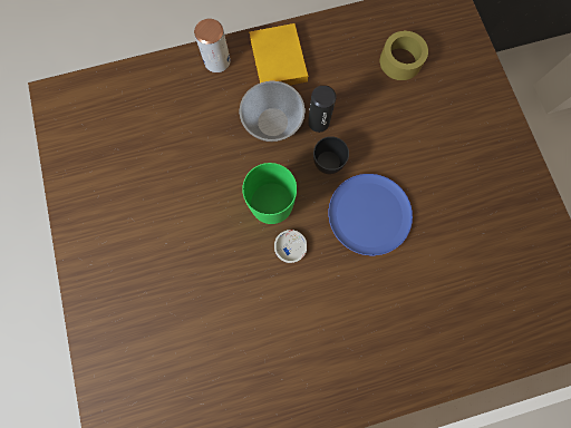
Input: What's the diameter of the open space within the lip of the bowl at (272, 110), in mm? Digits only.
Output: 142
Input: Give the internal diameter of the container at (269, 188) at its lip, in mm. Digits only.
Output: 107
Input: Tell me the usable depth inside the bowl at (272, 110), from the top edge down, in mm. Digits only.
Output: 60
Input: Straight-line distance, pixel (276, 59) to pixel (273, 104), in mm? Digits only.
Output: 113
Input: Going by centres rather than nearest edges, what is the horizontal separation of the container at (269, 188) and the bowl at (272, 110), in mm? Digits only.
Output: 206
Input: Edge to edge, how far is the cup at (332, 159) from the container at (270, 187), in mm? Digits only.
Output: 75
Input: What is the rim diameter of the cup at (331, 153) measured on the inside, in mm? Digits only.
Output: 76
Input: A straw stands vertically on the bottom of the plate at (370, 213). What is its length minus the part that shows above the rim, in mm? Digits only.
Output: 11
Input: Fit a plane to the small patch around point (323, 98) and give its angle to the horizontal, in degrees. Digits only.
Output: 1
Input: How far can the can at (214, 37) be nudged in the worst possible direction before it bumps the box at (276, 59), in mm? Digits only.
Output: 62
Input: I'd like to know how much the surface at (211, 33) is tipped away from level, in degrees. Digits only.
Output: 1
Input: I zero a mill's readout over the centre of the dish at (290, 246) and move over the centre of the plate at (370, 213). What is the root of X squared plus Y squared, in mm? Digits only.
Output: 199
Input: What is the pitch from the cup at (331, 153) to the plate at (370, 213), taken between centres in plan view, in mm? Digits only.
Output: 159
